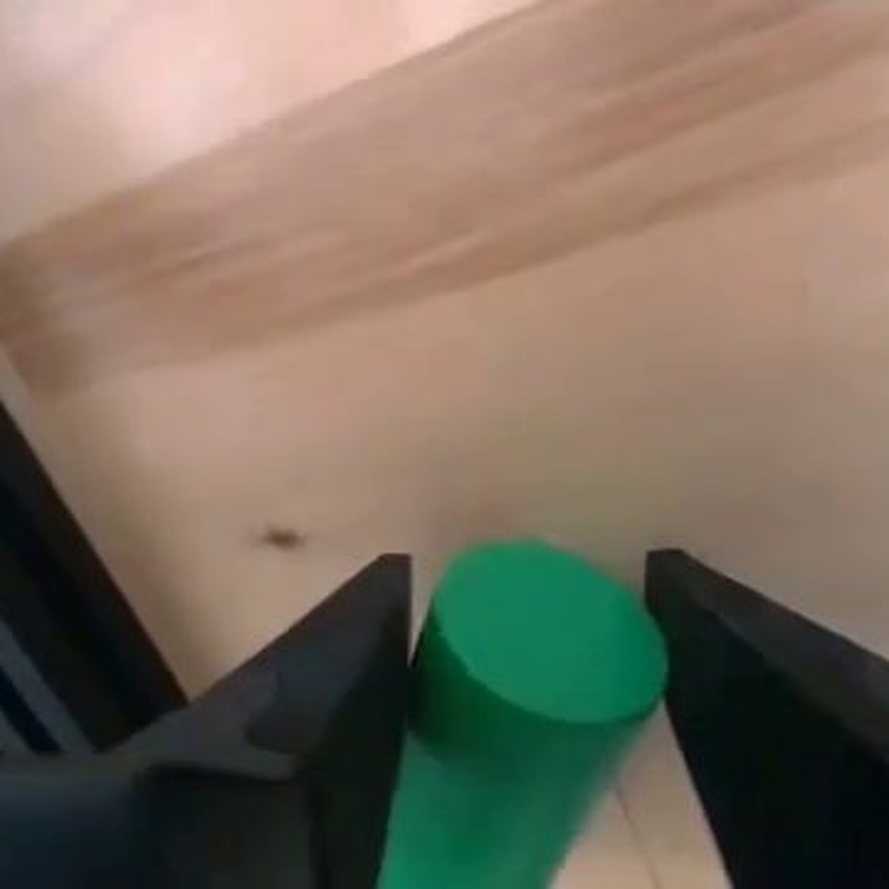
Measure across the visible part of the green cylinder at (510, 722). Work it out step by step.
Physical size ≈ 2.4 cm
Endpoints: (415, 708), (627, 740)
Size in pixels = √((627 - 415)² + (740 - 708)²) = 214 px
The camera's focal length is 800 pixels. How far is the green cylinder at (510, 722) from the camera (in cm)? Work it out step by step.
Depth = focal length × physical size / size in pixels = 800 × 2.4 / 214 = 9.0 cm
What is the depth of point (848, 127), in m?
0.066
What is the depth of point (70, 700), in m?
0.115
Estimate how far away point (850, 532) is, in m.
0.083
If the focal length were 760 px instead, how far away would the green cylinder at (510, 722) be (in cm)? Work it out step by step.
Depth = focal length × physical size / size in pixels = 760 × 2.4 / 214 = 8.5 cm
